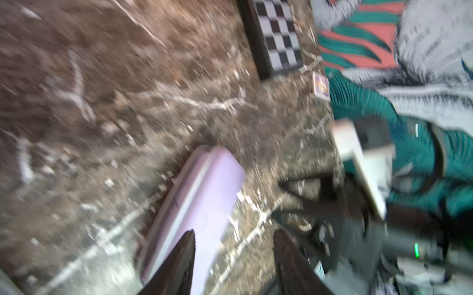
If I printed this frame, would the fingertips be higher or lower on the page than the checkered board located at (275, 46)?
The fingertips are lower in the frame.

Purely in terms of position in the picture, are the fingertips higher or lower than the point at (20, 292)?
The fingertips are higher in the picture.

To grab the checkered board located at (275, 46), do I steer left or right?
My answer: right.

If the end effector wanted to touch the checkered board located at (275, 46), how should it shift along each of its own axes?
The gripper should go 92 mm right, 101 mm up and 344 mm forward.

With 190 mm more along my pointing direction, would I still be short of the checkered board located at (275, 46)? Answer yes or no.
Yes

